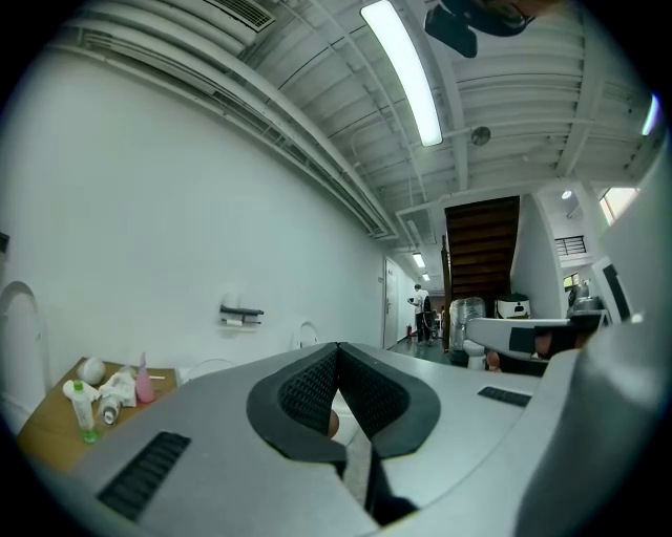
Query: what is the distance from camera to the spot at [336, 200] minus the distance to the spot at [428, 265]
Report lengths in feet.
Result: -8.2 feet
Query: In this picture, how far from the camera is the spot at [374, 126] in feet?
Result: 4.5 feet
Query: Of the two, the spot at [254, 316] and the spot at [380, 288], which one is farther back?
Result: The spot at [380, 288]
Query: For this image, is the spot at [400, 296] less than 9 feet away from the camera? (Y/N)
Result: N
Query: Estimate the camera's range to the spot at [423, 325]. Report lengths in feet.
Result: 13.7 feet
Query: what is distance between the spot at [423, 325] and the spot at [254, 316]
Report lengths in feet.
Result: 15.1 feet
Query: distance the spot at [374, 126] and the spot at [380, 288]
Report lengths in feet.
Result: 9.5 feet
